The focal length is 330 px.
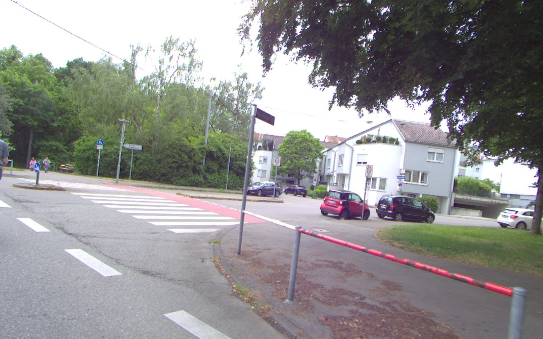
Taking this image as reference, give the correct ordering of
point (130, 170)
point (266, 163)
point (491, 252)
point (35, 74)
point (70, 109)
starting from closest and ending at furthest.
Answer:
point (491, 252) → point (130, 170) → point (70, 109) → point (35, 74) → point (266, 163)

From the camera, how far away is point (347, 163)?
43.1 m

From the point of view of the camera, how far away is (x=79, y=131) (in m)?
43.7

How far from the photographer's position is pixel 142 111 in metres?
32.1

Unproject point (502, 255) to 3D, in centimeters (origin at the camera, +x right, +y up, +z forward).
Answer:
(634, -226, 886)

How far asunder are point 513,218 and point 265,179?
50075mm

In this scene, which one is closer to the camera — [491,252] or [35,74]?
[491,252]

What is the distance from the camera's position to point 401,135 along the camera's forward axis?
38908mm

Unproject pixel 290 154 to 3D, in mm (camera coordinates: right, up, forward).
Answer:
(3514, 2556, 60817)

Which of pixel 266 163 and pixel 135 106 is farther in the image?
pixel 266 163

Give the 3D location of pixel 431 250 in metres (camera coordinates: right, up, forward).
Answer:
(4.41, -2.15, 8.99)

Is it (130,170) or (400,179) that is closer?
(130,170)

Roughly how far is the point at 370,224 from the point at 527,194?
106 feet

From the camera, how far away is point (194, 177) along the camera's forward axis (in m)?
31.4

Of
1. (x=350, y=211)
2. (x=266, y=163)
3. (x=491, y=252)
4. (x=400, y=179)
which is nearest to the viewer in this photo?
(x=491, y=252)

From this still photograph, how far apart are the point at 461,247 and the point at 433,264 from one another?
9.91 ft

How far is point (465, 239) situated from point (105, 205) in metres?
12.9

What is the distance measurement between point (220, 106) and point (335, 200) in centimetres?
2766

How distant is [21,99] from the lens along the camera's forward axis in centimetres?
3875

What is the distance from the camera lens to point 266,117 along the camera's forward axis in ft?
24.1

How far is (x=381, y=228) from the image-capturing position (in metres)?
14.9

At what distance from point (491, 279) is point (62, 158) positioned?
43993 mm

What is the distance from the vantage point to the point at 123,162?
28247mm
